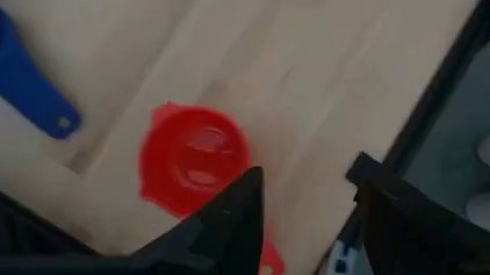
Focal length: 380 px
In this image, the red cup seen at x=193, y=154 sits on the gripper's left.
The remaining forward travel before the fingers are even with the red cup seen at x=193, y=154 is 0.17 m.
